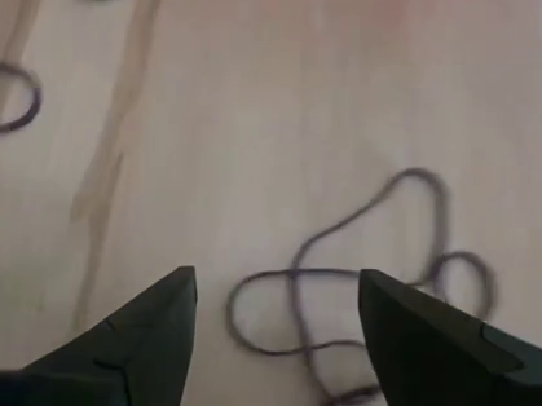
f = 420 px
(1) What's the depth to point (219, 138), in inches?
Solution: 6.6
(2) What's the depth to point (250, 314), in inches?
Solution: 5.9
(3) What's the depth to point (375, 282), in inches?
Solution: 3.9
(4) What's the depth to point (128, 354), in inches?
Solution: 2.4
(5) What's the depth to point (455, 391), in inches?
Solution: 2.7
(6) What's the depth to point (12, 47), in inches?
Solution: 6.4
